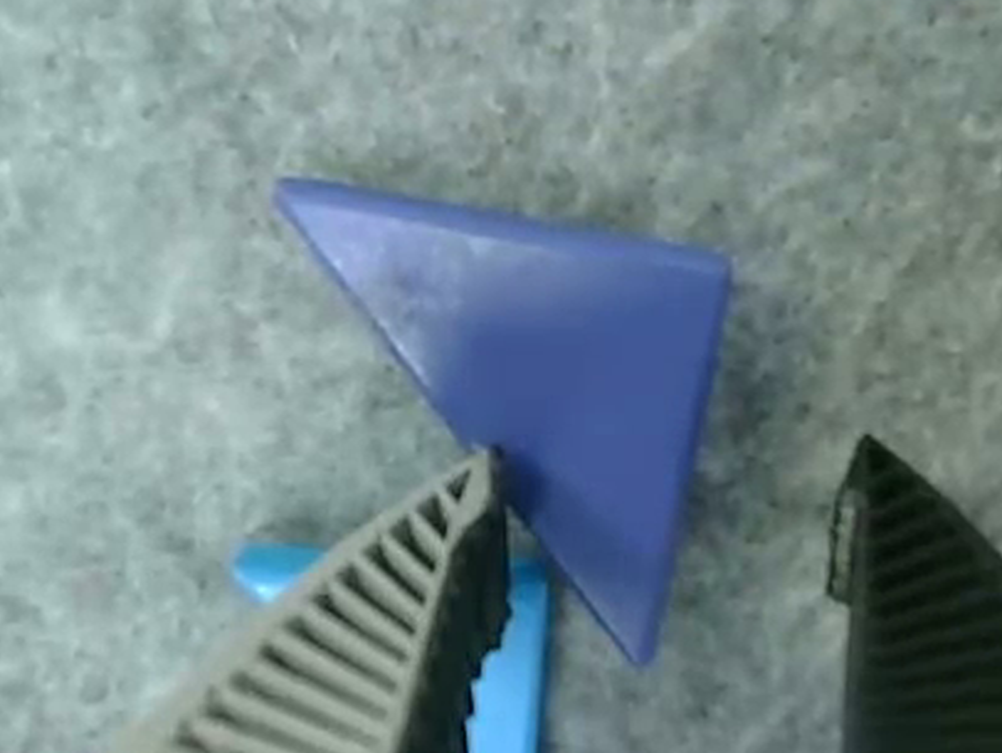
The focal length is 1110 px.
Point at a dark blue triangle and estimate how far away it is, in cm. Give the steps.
Position in the image: (554, 344)
Endpoints: (452, 430), (687, 246)
Size in pixels = sqrt((687 - 452)^2 + (430 - 246)^2) = 298 px
Actual size: about 2.9 cm
Distance = focal length * actual size / size in pixels = 1110 * 2.9 / 298 = 10.8 cm
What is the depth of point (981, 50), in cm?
11.0
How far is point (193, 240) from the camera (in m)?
0.111
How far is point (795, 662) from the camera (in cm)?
12.3
